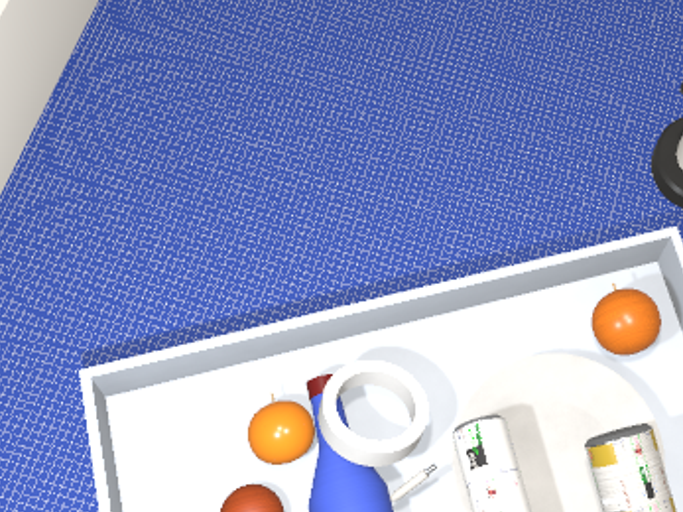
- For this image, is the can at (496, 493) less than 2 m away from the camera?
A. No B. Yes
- B
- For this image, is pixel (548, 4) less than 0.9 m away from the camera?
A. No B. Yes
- A
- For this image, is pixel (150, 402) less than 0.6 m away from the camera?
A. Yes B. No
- B
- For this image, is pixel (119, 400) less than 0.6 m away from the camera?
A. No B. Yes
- A
